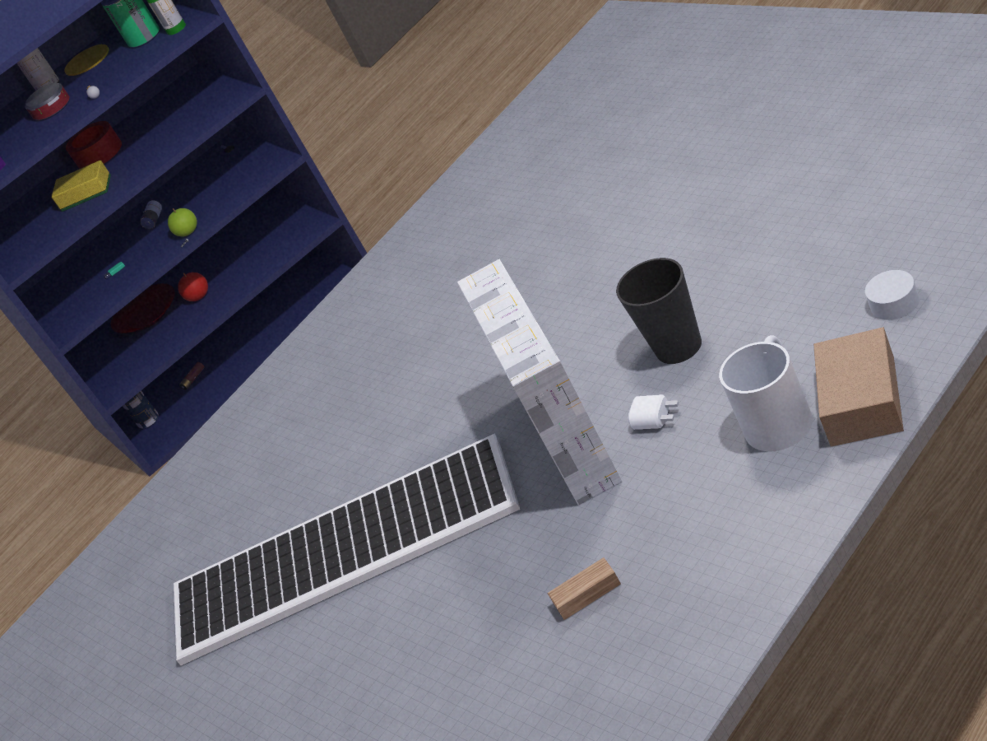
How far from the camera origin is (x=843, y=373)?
165.8cm

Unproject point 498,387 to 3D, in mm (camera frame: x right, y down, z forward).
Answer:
(6, 21, 1954)

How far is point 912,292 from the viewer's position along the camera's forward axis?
68.67 inches

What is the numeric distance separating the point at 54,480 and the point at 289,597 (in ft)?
6.24

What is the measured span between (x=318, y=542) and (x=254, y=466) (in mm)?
230

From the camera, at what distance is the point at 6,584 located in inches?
131.13

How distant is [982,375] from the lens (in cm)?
264.1

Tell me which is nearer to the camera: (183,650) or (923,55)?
(183,650)

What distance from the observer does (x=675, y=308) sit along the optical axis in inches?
70.57

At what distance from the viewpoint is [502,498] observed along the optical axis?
1777 millimetres

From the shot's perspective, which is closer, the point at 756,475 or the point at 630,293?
the point at 756,475

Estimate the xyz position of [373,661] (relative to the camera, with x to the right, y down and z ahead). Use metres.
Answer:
(-0.130, 0.314, 1.698)

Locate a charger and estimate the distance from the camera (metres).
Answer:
(650, 412), 1.770 metres

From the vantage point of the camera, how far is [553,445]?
1687 millimetres

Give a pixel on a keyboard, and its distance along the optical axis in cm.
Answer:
[342, 548], 182.5 cm

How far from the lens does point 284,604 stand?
5.906 ft

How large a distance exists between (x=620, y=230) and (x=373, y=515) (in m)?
0.53

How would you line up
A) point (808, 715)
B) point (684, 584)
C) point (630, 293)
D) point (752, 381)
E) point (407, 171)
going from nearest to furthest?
point (684, 584)
point (752, 381)
point (630, 293)
point (808, 715)
point (407, 171)

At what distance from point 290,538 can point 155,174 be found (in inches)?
59.22
